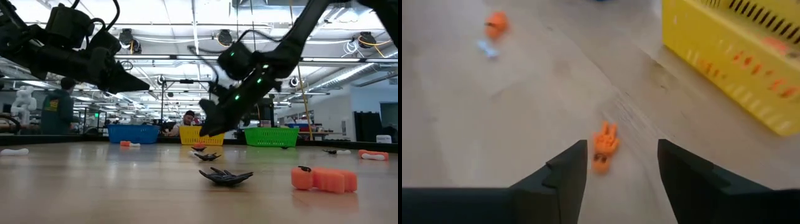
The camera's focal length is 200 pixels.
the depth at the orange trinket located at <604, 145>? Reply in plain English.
Looking through the camera, the orange trinket located at <604, 145> is about 137 millimetres away.

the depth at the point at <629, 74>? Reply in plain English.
Looking through the camera, the point at <629, 74> is about 181 millimetres away.

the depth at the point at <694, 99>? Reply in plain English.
Looking through the camera, the point at <694, 99> is about 165 millimetres away.

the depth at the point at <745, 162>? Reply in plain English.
Looking through the camera, the point at <745, 162> is about 138 millimetres away.

